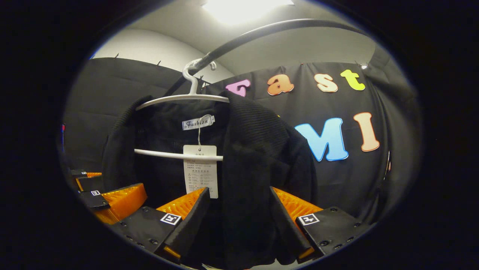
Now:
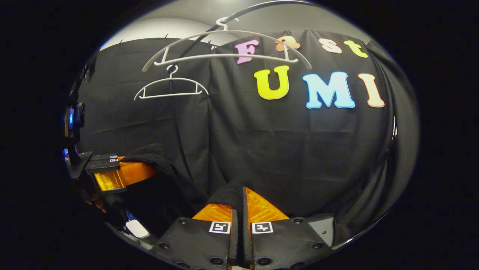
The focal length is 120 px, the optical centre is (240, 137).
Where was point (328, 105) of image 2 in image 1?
[320, 159]
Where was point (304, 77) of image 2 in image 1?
[296, 127]
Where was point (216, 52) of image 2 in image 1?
[206, 92]
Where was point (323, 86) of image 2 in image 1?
[315, 138]
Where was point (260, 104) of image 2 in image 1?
hidden
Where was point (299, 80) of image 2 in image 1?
[291, 129]
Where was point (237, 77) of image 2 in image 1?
hidden
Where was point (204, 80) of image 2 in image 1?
hidden
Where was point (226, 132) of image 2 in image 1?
hidden
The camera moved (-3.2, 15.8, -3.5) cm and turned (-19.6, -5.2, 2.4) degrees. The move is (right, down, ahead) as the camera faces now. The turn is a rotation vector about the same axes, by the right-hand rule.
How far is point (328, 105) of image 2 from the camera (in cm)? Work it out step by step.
Same point in image 1: (320, 159)
Lens distortion: too large to triangulate
Estimated depth ~ 60.5 cm
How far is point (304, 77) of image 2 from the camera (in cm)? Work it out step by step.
Same point in image 1: (296, 127)
Lens distortion: too large to triangulate
Estimated depth ~ 67.7 cm
